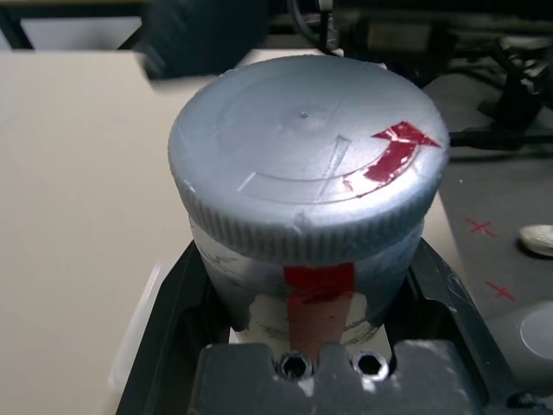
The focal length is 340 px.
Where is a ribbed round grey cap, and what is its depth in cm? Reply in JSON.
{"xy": [308, 160], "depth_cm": 7.0}
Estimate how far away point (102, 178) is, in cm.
37.8
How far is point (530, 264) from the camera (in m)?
1.145
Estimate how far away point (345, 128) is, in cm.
7.4
